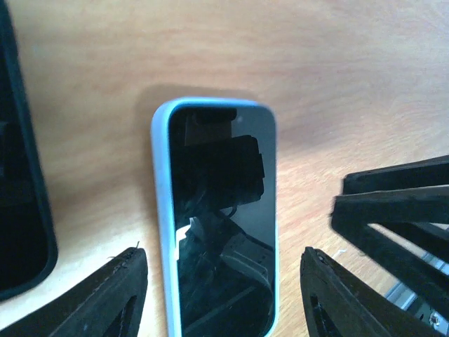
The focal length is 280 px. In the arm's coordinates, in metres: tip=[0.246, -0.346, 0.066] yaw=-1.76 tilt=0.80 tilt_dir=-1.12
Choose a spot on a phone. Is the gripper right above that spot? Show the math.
Phone: at (214, 144)
Going straight down, the gripper lands at: (162, 235)
Offset right in the picture ≈ 0.029 m
Offset up in the picture ≈ 0.045 m
Picture right, in the arm's axes = (cos(yaw), sin(yaw)) = (cos(-1.76), sin(-1.76)) = (-0.188, -0.982)
Picture up, in the arm's axes = (-sin(yaw), cos(yaw)) = (0.982, -0.188)
Move = offset right × picture right + offset up × picture up = 0.029 × (-0.188, -0.982) + 0.045 × (0.982, -0.188) = (0.039, -0.037) m
Goal = tip + move = (0.246, -0.346) + (0.039, -0.037) = (0.285, -0.383) m
Distance to move = √(0.039² + (-0.037)²) = 0.054 m
Lined up (within 0.02 m)? 0.054 ≥ 0.02, so no
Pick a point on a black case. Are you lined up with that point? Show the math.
Black case: at (29, 250)
Going straight down, the gripper lands at: (162, 235)
Offset right in the picture ≈ -0.052 m
Offset up in the picture ≈ 0.002 m
Picture right, in the arm's axes = (cos(yaw), sin(yaw)) = (cos(-1.76), sin(-1.76)) = (-0.188, -0.982)
Picture up, in the arm's axes = (-sin(yaw), cos(yaw)) = (0.982, -0.188)
Move = offset right × picture right + offset up × picture up = -0.052 × (-0.188, -0.982) + 0.002 × (0.982, -0.188) = (0.012, 0.051) m
Goal = tip + move = (0.246, -0.346) + (0.012, 0.051) = (0.258, -0.295) m
Distance to move = √(0.012² + 0.051²) = 0.052 m
Lined up (within 0.02 m)? 0.052 ≥ 0.02, so no
